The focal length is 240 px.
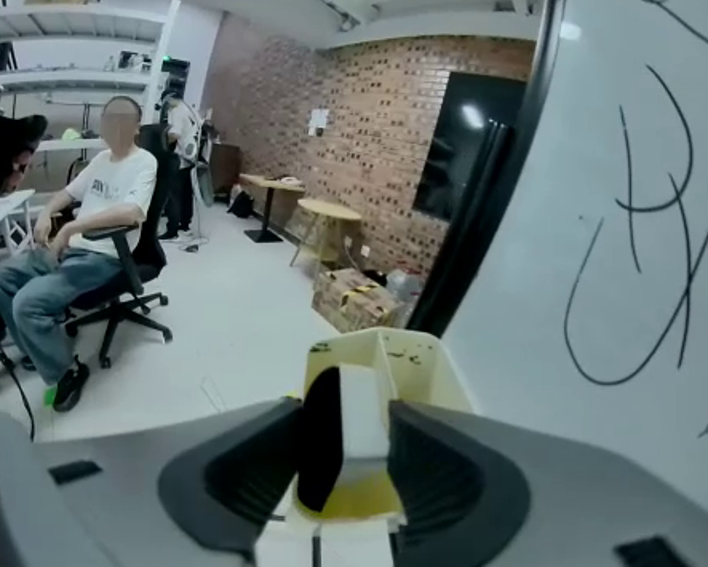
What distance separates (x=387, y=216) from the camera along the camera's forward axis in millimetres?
2140

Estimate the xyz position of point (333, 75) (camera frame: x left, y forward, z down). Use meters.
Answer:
(0.221, 2.213, -2.346)

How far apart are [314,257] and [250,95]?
3408 mm

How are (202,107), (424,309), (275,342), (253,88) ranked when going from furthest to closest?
(202,107)
(253,88)
(275,342)
(424,309)

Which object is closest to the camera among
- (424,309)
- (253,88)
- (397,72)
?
(424,309)

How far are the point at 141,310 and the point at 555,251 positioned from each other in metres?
1.917

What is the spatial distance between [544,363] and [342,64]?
3.158 m

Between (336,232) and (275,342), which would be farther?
(336,232)

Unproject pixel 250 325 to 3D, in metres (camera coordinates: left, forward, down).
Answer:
(0.725, 1.594, 0.293)

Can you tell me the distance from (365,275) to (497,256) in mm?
2117

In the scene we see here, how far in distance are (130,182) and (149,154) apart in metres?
0.177

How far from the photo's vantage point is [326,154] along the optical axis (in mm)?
2492

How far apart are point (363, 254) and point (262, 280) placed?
1.008m

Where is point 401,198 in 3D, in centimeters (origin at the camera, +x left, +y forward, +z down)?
(-41.7, 200.4, -73.3)

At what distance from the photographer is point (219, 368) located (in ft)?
3.961

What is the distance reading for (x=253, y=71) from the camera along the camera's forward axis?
125.98 inches

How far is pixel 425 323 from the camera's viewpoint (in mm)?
182

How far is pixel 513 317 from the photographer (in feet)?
0.354

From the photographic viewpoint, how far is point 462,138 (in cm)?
93.7

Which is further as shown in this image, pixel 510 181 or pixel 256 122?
pixel 256 122

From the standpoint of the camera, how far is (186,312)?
58.72 inches

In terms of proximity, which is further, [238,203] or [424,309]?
[238,203]

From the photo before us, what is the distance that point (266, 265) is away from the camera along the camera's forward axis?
239.7 centimetres
